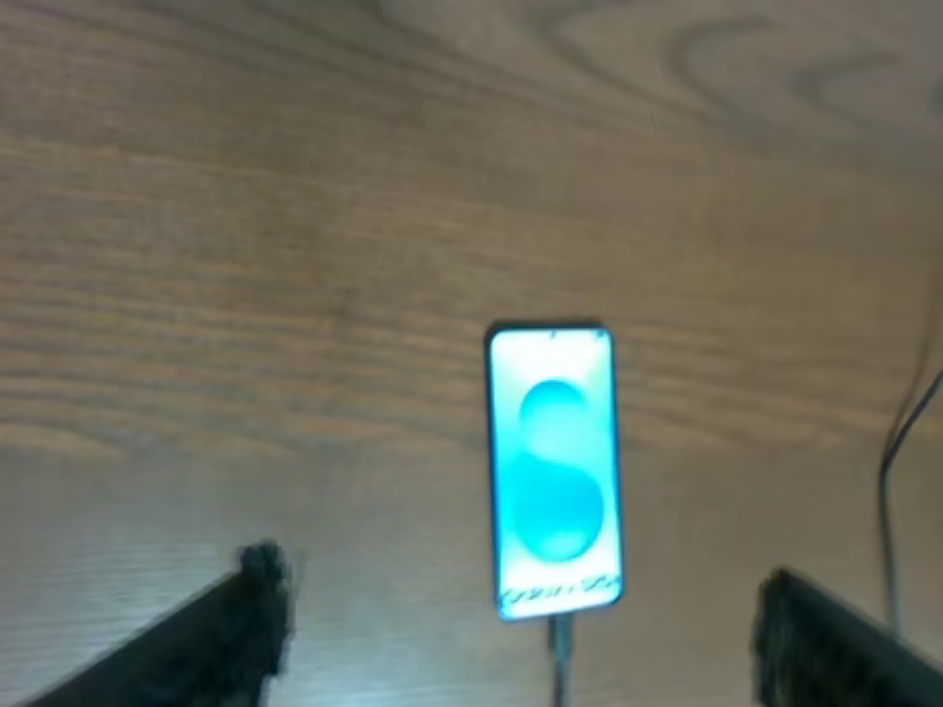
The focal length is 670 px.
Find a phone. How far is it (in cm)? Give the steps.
Location: (559, 540)
Edge pixels: (549, 325), (560, 612)
Apparent size = sqrt((560 - 549)**2 + (612 - 325)**2) = 287 px
Real size ~ 15.9 cm
Depth = focal length * real size / apparent size = 670 * 15.9 / 287 = 37.1 cm
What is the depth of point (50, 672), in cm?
29.1
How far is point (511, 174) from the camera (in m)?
0.38
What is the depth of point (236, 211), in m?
0.33
